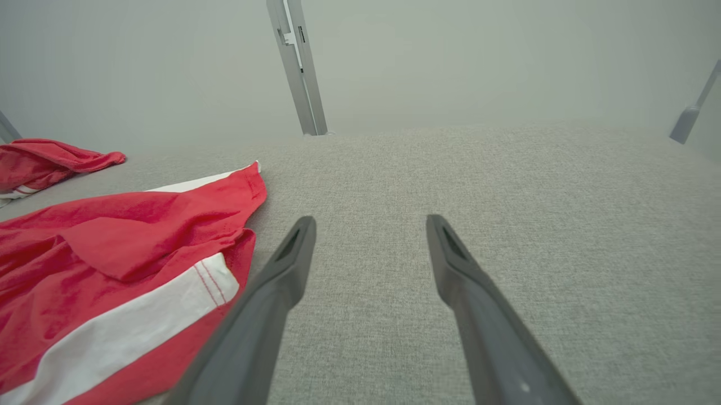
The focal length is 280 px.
Of the two, pixel (78, 112) and pixel (599, 340), which one is farther back?

pixel (78, 112)

What depth does the camera see pixel (167, 185) at in mm? No need to be exact.

347 millimetres

Looking at this photo, what's the depth of pixel (168, 98) in mm? No need to be exact.

769 millimetres

If you measured from the camera, would pixel (54, 286) or pixel (576, 297) be closer?

pixel (576, 297)

Guess how far pixel (421, 280) is from the lens. (in mm) No need to be exact.

193 millimetres

Please determine how far apart pixel (54, 286) and pixel (421, 280) are. (in mm) No need to be exact.

280 millimetres

Please determine how far apart pixel (576, 297) and pixel (599, 340) are. (in mm) No need to be exact.

26 millimetres

